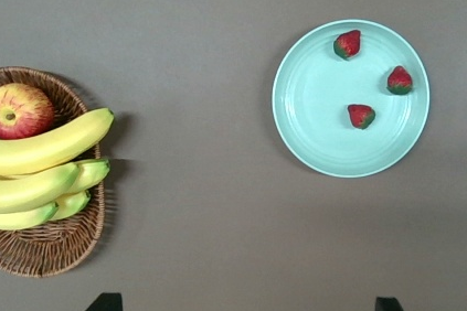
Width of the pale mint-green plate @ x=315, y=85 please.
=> 0.197m.
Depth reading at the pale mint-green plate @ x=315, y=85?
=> 0.559m.
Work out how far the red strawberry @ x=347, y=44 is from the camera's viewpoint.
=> 0.526m.
